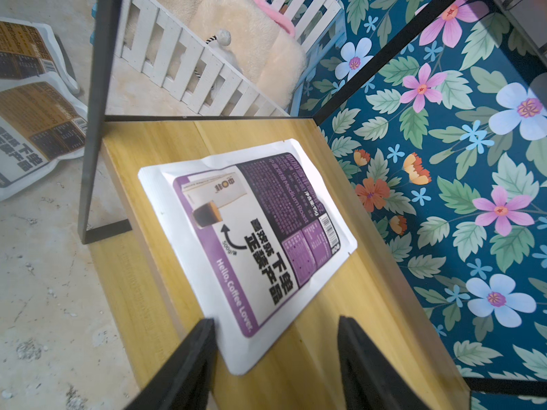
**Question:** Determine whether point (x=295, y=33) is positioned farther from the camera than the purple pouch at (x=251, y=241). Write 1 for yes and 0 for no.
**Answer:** 1

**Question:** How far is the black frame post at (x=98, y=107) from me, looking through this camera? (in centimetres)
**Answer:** Somewhere near 9.1 cm.

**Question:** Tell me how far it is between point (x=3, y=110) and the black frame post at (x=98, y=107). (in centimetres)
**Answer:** About 25.4 cm, straight-line.

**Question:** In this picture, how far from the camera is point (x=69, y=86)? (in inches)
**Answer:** Estimated at 11.1 in.

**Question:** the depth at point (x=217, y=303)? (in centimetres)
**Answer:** It's 9.5 cm away.

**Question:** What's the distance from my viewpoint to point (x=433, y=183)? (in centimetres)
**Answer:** 43.3 cm or so.

